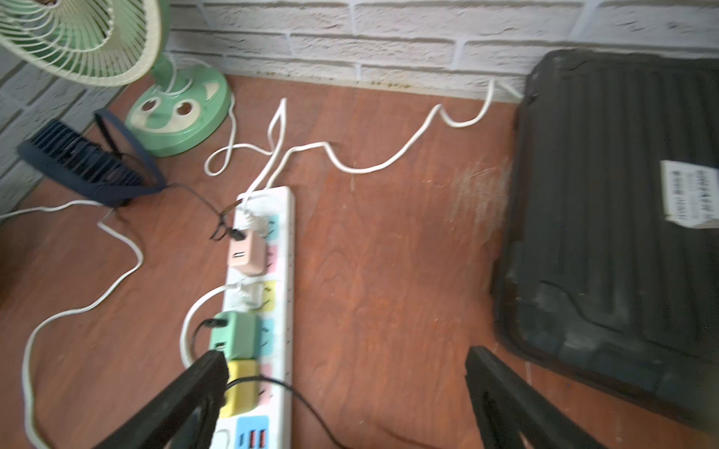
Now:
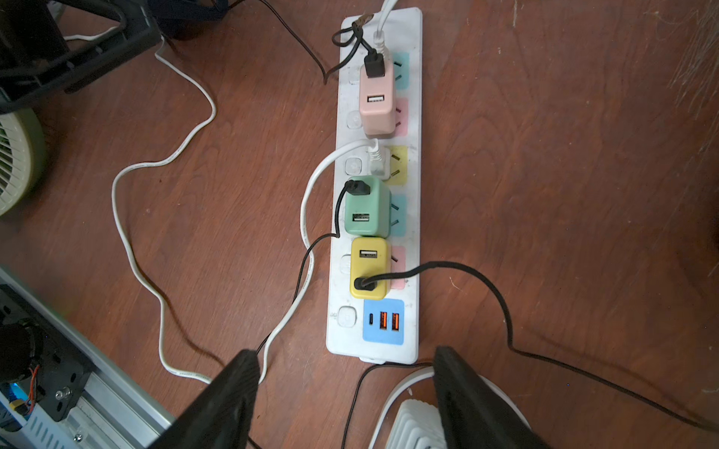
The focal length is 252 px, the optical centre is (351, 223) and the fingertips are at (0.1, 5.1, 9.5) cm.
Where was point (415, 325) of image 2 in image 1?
[278, 439]
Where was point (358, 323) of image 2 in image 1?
[229, 446]
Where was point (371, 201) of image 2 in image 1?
[227, 331]
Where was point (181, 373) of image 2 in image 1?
out of view
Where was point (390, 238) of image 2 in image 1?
[259, 357]
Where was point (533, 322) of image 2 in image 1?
[383, 419]
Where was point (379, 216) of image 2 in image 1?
[236, 342]
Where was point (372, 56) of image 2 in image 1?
[230, 231]
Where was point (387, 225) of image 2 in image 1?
[250, 347]
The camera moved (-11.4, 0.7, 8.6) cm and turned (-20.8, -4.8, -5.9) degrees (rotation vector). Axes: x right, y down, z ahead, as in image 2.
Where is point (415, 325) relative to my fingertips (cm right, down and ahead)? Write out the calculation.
Same point in image 1: (278, 439)
Lens distortion: small
With the camera's turn undone = (278, 439) rotated by (20.8, 4.8, 5.9) degrees = (299, 306)
Disparity in x = 299 - 415 = -116 px
Pixels from centre = 299 - 351 = -52 px
Depth = (focal length × move right - pixels from centre × move ahead) / disparity = (252 × (-11.4) - (-52) × 8.6) / (-116) = (-2872.8 - (-447.2)) / (-116) = -2425.6 / (-116) = 20.9 cm
Right of the camera ≈ 5.3 cm
Down from the camera ≈ 7.9 cm
From the fingertips = (right, down, depth) - fingertips = (5.3, 7.9, 20.9) - (0.1, 5.1, 9.5) = (5.2, 2.8, 11.4) cm
If I closed now, would that point be between the fingertips? no
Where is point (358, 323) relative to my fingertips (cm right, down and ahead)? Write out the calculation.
Same point in image 1: (229, 446)
Lens distortion: small
With the camera's turn undone = (229, 446) rotated by (20.8, 4.8, 5.9) degrees = (261, 305)
Disparity in x = 261 - 358 = -97 px
Pixels from centre = 261 - 351 = -90 px
Depth = (focal length × move right - pixels from centre × move ahead) / disparity = (252 × (-11.4) - (-90) × 8.6) / (-97) = (-2872.8 - (-774)) / (-97) = -2098.8 / (-97) = 21.6 cm
Right of the camera ≈ 0.6 cm
Down from the camera ≈ 8.0 cm
From the fingertips = (right, down, depth) - fingertips = (0.6, 8.0, 21.6) - (0.1, 5.1, 9.5) = (0.5, 2.9, 12.1) cm
If I closed now, would that point be between the fingertips? no
